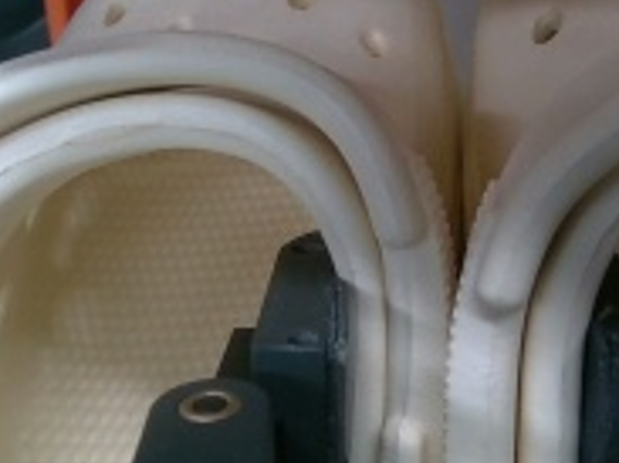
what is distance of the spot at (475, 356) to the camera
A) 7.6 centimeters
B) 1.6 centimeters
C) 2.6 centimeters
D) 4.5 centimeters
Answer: A)
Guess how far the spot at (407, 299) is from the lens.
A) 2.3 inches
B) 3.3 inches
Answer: B)
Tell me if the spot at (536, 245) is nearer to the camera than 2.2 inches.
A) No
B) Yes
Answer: A)
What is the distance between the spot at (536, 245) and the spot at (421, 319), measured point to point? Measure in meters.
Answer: 0.017 meters
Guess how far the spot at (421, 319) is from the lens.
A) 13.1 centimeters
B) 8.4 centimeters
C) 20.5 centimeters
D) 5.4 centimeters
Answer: B)
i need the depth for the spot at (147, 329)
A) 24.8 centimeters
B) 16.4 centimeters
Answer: B)
